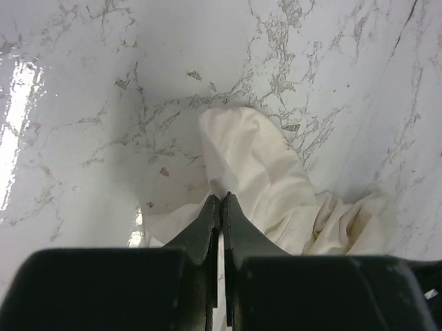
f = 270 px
Input: Measure the straight-line distance from the cloth at [255, 165] to pixel [117, 48]. Report lengths in cm.
Output: 16.1 cm
Input: Is distance camera to pixel [375, 155] smaller than 80 cm?
Output: yep
Input: Is the cloth at [255, 165] less than 10 cm from the camera?
Output: nope
Input: How far does the camera sit from pixel [359, 123] in cm?
Output: 35.3 cm
Input: depth from camera for pixel [141, 231]
Report lengths in cm.
Output: 26.0 cm
